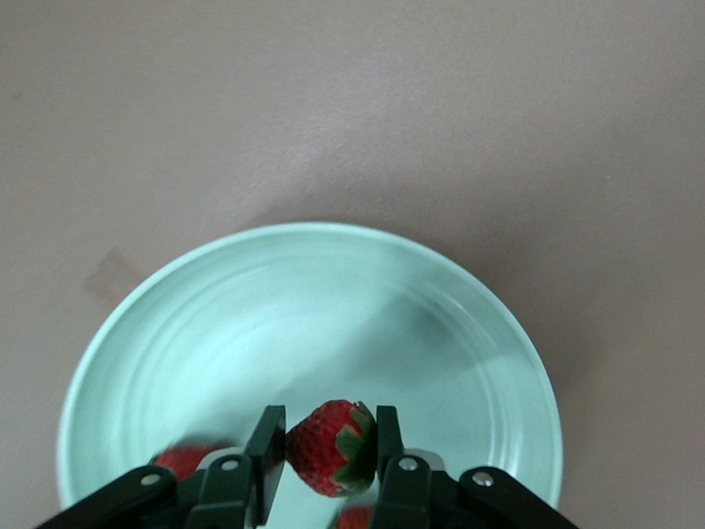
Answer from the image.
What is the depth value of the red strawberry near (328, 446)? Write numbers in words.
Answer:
fourteen centimetres
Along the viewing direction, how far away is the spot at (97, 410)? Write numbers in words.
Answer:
seventeen centimetres
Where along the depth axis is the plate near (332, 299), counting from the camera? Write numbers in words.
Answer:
eighteen centimetres
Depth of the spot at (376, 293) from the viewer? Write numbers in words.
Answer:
eighteen centimetres
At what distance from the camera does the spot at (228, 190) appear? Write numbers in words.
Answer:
eighteen centimetres
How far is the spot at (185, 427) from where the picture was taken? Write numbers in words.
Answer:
nineteen centimetres
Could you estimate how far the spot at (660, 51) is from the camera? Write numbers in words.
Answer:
seventeen centimetres
